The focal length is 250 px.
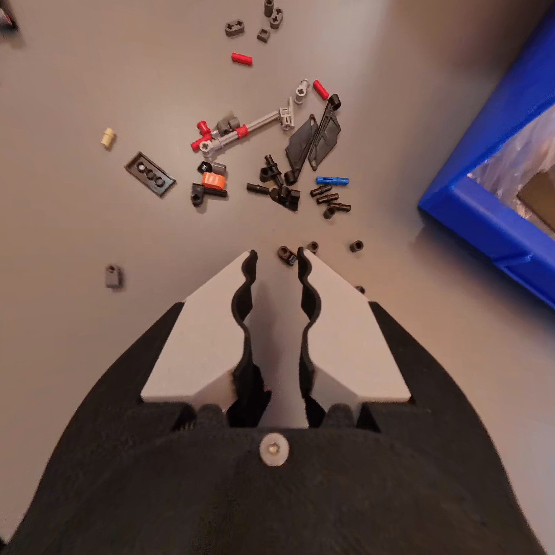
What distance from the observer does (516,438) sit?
18.2 cm

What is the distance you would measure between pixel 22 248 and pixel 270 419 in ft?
0.654

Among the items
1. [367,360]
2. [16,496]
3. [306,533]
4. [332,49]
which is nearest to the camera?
[306,533]

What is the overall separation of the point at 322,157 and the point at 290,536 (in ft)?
0.651

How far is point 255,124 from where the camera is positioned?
18.1 cm

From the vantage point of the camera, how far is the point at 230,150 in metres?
0.184

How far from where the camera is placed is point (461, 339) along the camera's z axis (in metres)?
0.185

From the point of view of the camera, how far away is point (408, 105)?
19.9 centimetres

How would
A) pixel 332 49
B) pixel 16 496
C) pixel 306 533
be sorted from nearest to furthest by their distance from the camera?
pixel 306 533
pixel 16 496
pixel 332 49

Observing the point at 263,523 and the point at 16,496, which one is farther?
the point at 16,496

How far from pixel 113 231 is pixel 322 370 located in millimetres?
171

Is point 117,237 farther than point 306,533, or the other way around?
point 117,237

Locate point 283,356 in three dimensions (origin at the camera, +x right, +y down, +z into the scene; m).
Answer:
(0.005, 0.054, 0.174)

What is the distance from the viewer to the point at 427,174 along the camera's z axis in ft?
0.641

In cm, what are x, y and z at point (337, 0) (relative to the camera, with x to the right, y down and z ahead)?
(4.9, -22.5, 20.2)

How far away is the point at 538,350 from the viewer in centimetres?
18.9

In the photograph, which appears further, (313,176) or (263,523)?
(313,176)

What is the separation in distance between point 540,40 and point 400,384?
0.856 feet

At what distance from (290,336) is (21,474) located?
183 mm

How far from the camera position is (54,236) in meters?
0.168

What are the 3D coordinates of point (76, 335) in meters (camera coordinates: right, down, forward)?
(-0.130, 0.038, 0.163)

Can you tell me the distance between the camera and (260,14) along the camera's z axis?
196 mm
